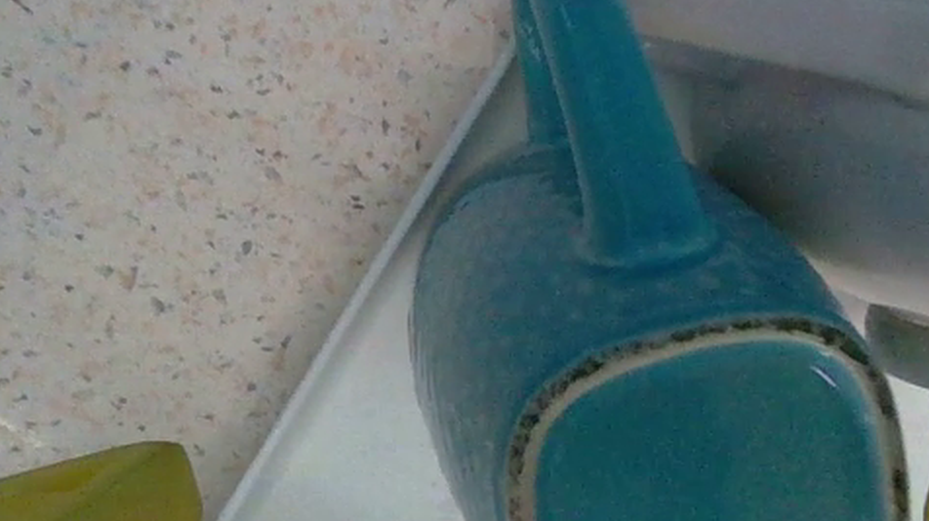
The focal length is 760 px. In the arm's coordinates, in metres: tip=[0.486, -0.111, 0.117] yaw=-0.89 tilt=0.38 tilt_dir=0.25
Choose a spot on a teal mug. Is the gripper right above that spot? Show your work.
Teal mug: at (658, 410)
Spot straight below the gripper: (558, 488)
Error right in the image ~ 0.011 m
Error up in the image ~ 0.012 m
Image right, in the arm's axes = (cos(yaw), sin(yaw)) = (cos(-0.89), sin(-0.89)) = (0.629, -0.777)
Image up, in the arm's axes = (-sin(yaw), cos(yaw)) = (0.777, 0.629)
Move = error right * image right + error up * image up = 0.011 * (0.629, -0.777) + 0.012 * (0.777, 0.629) = (0.016, -0.001) m
New position = tip + move = (0.486, -0.111) + (0.016, -0.001) = (0.502, -0.112) m
Length of the move = sqrt(0.016**2 + (-0.001)**2) = 0.016 m
Lined up (within 0.02 m)? 0.016 < 0.02, so yes
